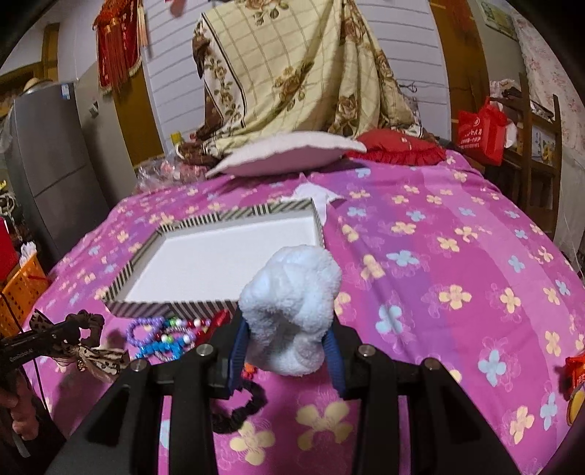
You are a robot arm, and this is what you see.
[INFO] the white fluffy scrunchie at (x=292, y=310) depth from viewpoint (millimetres): 92
[INFO] distance from pixel (x=237, y=341) to the black scrunchie at (x=241, y=409) (millimetres): 118
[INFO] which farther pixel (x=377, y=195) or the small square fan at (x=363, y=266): Small square fan not found
[INFO] viewer distance to the bed at (x=438, y=255) (millimetres): 262
